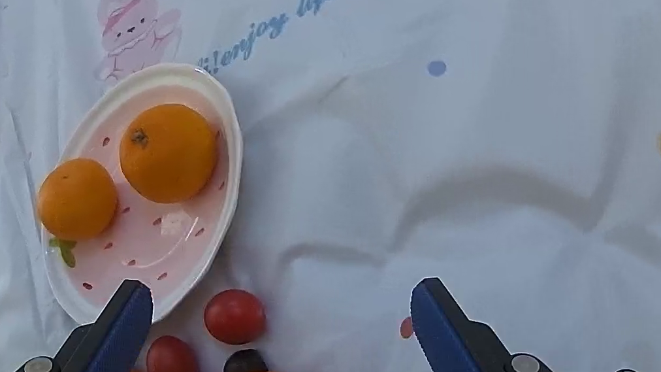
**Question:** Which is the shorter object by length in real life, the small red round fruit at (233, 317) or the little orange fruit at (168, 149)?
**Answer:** the small red round fruit

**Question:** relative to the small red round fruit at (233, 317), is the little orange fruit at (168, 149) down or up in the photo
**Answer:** up

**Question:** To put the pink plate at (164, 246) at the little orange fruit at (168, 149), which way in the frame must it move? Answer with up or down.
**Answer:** up

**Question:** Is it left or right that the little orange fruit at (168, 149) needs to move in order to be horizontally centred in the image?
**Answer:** right

